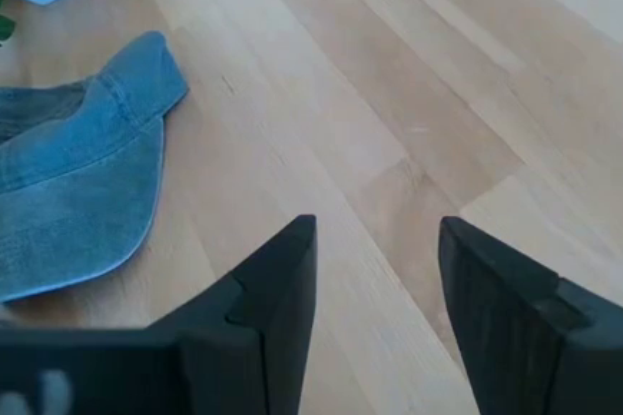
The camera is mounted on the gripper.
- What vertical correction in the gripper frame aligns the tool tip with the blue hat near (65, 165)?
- Down 4.9 cm.
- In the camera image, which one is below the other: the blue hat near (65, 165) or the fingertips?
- The fingertips.
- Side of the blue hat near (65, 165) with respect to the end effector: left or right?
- Left.
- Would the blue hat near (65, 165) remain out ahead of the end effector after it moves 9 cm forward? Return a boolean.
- True
